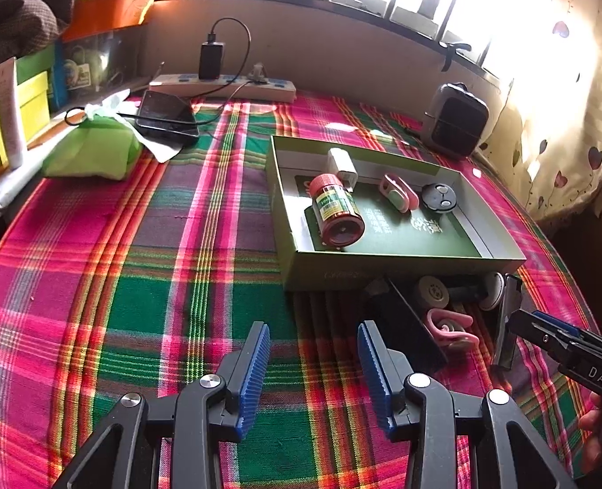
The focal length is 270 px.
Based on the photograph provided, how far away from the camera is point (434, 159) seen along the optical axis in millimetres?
408

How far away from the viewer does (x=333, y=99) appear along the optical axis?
515 mm

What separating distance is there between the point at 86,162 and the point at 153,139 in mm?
76

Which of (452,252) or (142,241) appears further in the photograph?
(452,252)

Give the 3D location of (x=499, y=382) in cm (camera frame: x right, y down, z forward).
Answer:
(15.0, 10.3, 14.5)

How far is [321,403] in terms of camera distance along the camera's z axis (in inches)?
4.86

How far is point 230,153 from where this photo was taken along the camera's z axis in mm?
264

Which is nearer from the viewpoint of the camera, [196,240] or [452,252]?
[196,240]

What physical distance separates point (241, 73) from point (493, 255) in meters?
0.579

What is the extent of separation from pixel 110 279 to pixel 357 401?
0.165 m

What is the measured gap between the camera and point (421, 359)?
0.431 feet

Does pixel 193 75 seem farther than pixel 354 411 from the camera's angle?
Yes

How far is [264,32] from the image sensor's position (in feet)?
1.478

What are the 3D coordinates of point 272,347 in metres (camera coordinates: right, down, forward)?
(-0.016, 0.056, 0.141)

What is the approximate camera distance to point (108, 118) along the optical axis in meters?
0.172

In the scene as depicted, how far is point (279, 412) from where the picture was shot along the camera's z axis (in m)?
0.116

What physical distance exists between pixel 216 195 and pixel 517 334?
26.2 cm

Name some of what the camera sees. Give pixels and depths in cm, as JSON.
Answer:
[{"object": "plaid cloth", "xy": [135, 267], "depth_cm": 15.4}, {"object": "white charger", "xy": [342, 164], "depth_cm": 22.8}, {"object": "green box", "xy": [401, 263], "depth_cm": 16.4}, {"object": "pink clip", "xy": [397, 192], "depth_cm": 25.3}, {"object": "red bottle", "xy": [337, 212], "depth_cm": 18.2}]
